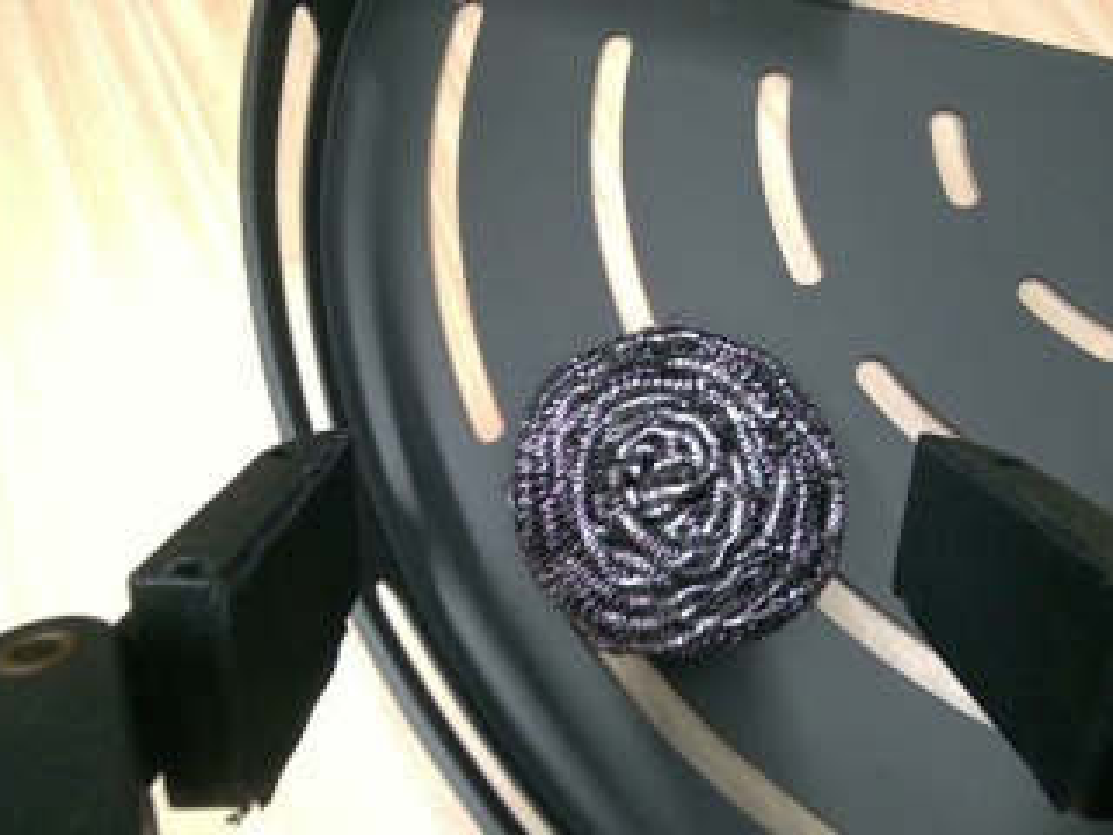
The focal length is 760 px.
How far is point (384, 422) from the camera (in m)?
0.17
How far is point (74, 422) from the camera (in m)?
0.18
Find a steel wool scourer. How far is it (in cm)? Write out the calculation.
Position in the image: (679, 485)
Endpoints: (517, 522), (837, 458)
Apparent size = √((837 − 517)² + (522 − 458)²) = 326 px
True size ≈ 5.4 cm
Distance from the camera = focal length × true size ÷ apparent size = 760 × 5.4 ÷ 326 = 12.6 cm
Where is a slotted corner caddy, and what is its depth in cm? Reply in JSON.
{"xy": [933, 224], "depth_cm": 17.0}
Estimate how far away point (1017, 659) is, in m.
0.07
